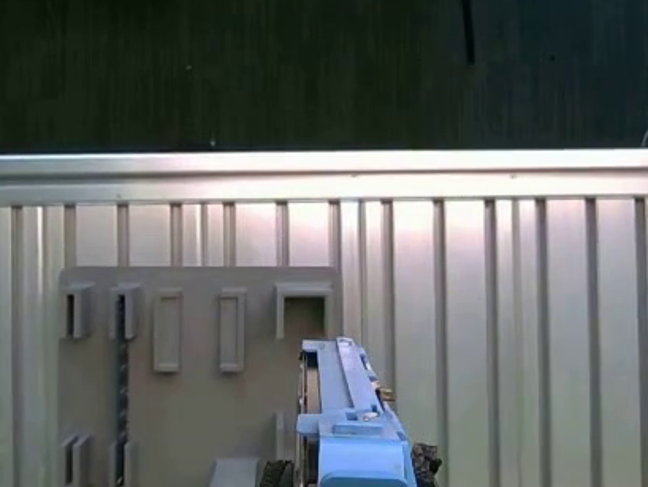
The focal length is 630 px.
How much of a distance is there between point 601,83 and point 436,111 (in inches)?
14.19

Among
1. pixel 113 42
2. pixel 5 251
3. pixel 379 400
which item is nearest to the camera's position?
pixel 379 400

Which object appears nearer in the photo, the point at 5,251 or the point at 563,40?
the point at 5,251

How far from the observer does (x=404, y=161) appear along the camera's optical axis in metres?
0.48

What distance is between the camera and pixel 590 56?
1319mm

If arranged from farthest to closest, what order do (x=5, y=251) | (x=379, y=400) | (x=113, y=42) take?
(x=113, y=42) > (x=5, y=251) > (x=379, y=400)

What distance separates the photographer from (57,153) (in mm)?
1257

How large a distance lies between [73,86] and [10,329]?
92.6 cm

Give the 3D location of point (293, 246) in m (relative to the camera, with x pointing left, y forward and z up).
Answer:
(0.023, 0.472, -0.002)

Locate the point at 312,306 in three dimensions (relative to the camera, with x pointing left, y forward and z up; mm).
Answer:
(8, 463, -46)

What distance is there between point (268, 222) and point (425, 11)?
977 millimetres

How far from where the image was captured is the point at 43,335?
0.46 metres

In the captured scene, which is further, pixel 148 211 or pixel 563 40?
pixel 563 40

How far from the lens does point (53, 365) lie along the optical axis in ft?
1.52

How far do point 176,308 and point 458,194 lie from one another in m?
0.23

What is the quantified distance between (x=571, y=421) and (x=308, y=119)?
0.91m

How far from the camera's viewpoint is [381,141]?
1.29 meters

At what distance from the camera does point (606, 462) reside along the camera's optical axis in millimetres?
488

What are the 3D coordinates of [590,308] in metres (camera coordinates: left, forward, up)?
(-0.204, 0.486, -0.050)

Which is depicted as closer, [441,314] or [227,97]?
[441,314]

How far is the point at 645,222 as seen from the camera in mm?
489

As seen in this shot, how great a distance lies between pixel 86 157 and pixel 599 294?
404 millimetres

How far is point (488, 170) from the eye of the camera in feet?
1.58
